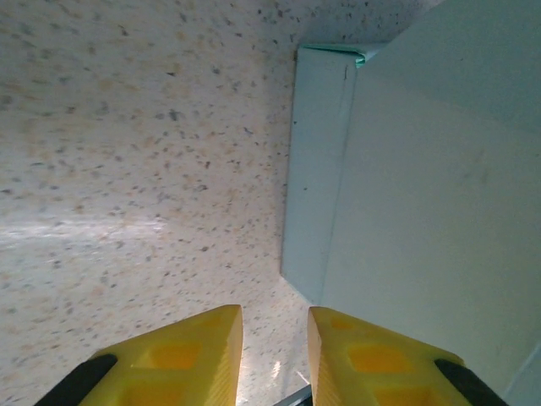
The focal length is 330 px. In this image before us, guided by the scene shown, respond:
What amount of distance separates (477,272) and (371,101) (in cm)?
7.8

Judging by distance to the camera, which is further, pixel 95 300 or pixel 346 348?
pixel 95 300

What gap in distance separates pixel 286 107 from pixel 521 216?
0.372ft

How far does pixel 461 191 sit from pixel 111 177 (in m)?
0.13

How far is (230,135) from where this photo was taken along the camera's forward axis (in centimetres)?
15.7

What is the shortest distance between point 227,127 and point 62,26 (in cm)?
7.2

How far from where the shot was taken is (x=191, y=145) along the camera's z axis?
0.479 feet

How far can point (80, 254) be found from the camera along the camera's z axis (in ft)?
0.44

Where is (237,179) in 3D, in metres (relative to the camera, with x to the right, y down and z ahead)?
(-0.017, -0.012, 0.172)

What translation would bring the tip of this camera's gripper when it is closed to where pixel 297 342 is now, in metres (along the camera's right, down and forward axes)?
(0.024, 0.093, 0.207)

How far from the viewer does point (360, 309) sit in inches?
6.90

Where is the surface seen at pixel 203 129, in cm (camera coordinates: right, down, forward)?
(-3.0, -3.2, 14.7)

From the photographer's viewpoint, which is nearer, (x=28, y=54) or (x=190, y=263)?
(x=28, y=54)

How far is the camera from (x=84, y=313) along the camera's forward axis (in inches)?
5.75

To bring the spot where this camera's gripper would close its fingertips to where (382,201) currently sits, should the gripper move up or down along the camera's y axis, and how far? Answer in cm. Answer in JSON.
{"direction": "up", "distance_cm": 3.5}

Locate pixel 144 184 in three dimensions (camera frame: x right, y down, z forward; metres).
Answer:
(-0.053, -0.008, 0.140)

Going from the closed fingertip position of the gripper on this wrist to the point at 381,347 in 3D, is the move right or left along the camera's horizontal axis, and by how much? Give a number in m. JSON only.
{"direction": "right", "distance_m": 0.022}

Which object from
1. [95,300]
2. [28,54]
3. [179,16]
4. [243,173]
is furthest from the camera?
[243,173]

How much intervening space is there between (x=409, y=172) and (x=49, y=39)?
133 mm

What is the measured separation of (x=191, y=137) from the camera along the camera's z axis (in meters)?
0.14

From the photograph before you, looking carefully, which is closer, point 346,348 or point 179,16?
point 346,348

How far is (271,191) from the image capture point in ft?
0.63

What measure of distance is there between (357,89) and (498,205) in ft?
0.23

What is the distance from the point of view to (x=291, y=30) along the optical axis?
154 millimetres

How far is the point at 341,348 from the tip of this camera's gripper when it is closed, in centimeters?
3.0

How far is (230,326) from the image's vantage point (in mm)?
75

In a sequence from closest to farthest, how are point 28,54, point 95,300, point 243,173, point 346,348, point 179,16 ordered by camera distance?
point 346,348
point 28,54
point 179,16
point 95,300
point 243,173
